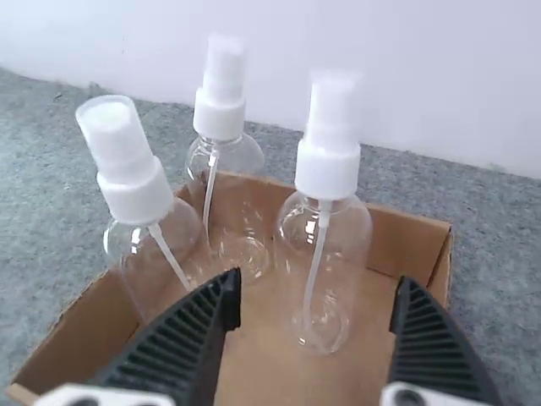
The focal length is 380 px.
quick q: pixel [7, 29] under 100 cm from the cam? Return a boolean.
True
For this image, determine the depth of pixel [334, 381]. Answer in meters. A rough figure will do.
Depth: 0.21 m.
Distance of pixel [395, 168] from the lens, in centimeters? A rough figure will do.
Approximately 34 cm.
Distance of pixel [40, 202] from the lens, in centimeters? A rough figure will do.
32 cm.
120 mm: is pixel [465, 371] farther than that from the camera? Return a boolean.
False
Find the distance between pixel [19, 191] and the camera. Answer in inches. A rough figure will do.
13 in.
